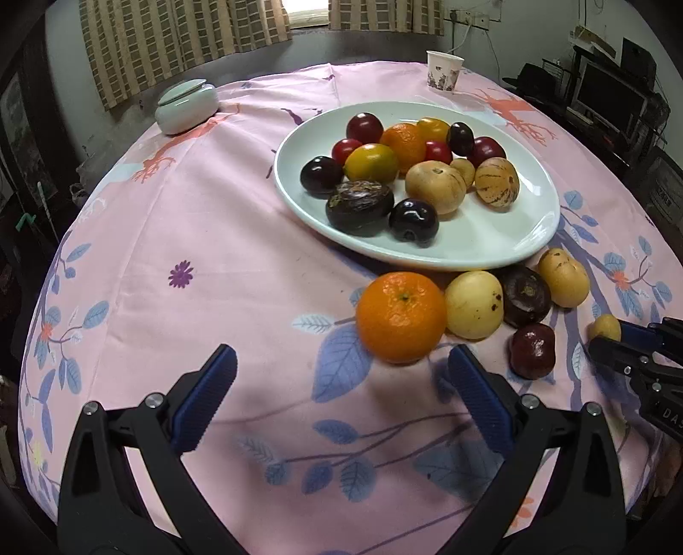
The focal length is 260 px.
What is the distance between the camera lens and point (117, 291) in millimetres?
176

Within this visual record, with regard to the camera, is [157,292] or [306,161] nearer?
[157,292]

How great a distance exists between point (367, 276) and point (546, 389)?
0.446 ft

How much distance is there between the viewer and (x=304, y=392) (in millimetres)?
128

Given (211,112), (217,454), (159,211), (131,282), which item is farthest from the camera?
(211,112)

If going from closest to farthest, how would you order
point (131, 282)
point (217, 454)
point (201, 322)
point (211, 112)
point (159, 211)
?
point (217, 454) → point (201, 322) → point (131, 282) → point (159, 211) → point (211, 112)

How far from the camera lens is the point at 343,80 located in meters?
0.448

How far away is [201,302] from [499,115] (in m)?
0.484

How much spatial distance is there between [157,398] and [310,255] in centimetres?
13.4

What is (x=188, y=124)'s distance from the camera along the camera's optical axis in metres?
0.381

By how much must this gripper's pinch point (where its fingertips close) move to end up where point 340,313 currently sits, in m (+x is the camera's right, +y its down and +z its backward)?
(0.000, -0.010, -0.025)

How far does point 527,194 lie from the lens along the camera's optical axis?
0.193 metres

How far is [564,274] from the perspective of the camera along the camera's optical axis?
0.412 ft

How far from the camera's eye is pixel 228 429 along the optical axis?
0.116m

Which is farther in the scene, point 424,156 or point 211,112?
point 211,112

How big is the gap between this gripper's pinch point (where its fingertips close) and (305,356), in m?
0.025

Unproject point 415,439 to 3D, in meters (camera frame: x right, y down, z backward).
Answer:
(0.037, 0.084, -0.108)

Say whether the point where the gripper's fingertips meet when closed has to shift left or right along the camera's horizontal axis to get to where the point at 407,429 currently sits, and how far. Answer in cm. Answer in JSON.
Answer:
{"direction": "right", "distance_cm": 3.4}

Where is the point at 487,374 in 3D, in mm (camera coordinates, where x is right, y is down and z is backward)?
(55, 38, -82)

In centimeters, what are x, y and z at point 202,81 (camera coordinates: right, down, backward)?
(-27.2, -37.2, -36.0)

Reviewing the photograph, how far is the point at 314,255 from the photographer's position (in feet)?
0.587

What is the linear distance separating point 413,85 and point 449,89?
2.90 inches

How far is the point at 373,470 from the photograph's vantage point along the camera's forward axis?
0.101 meters

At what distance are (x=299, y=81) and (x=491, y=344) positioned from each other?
0.595 m

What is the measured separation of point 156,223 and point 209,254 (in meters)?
0.102

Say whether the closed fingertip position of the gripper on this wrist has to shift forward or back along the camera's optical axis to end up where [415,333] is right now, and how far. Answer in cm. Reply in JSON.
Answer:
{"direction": "back", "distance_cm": 1.9}

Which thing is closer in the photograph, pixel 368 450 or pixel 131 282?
pixel 368 450
